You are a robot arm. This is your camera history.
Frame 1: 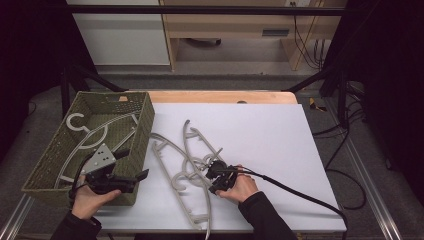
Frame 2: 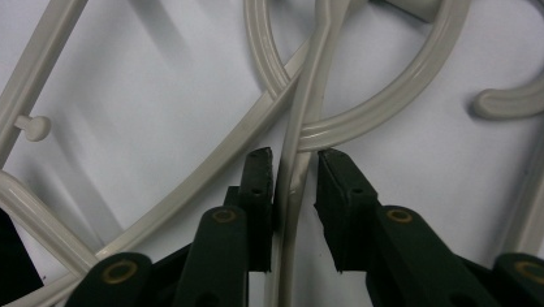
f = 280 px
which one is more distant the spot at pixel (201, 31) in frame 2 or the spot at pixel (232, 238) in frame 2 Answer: Between the spot at pixel (201, 31) in frame 2 and the spot at pixel (232, 238) in frame 2, the more distant from the lens is the spot at pixel (201, 31) in frame 2.
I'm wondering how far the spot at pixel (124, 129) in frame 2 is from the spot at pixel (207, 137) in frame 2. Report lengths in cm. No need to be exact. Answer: In the real scene, the spot at pixel (207, 137) in frame 2 and the spot at pixel (124, 129) in frame 2 are separated by 4 centimeters, point to point.
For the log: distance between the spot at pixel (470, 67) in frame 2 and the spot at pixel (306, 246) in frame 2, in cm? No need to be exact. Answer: The direct distance between the spot at pixel (470, 67) in frame 2 and the spot at pixel (306, 246) in frame 2 works out to 10 centimeters.
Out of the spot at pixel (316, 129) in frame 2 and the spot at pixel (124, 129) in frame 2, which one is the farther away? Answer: Of the spot at pixel (316, 129) in frame 2 and the spot at pixel (124, 129) in frame 2, the camera is farther from the spot at pixel (124, 129) in frame 2.
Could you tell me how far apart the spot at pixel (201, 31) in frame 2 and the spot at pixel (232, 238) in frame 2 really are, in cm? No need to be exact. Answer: The distance of the spot at pixel (201, 31) in frame 2 from the spot at pixel (232, 238) in frame 2 is about 10 centimeters.
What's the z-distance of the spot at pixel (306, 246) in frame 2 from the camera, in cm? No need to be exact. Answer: The estimated depth of the spot at pixel (306, 246) in frame 2 from the camera is 11 centimeters.
